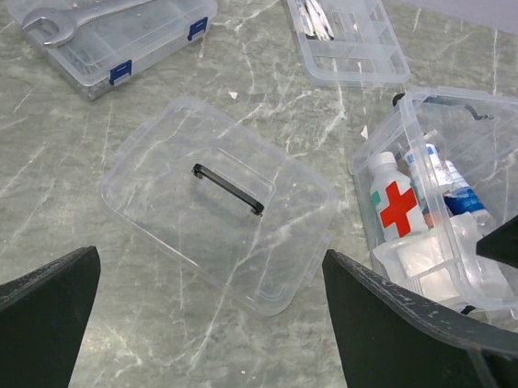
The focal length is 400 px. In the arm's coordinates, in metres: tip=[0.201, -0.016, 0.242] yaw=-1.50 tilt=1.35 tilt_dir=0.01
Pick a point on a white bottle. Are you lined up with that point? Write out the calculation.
White bottle: pixel (401, 220)
Spot straight below the gripper: (154, 342)
Error right in the picture ≈ 0.236 m
Error up in the picture ≈ 0.123 m
Picture right, in the arm's axes = (cos(yaw), sin(yaw)) = (cos(-1.50), sin(-1.50)) = (0.071, -0.997)
Picture up, in the arm's axes = (-sin(yaw), cos(yaw)) = (0.997, 0.071)
Move = error right · picture right + error up · picture up = 0.236 · (0.071, -0.997) + 0.123 · (0.997, 0.071) = (0.139, -0.227) m
Goal = tip + move = (0.201, -0.016) + (0.139, -0.227) = (0.340, -0.243) m
Distance to move = √(0.139² + (-0.227)²) = 0.266 m
Lined up (within 0.02 m)? 0.266 ≥ 0.02, so no
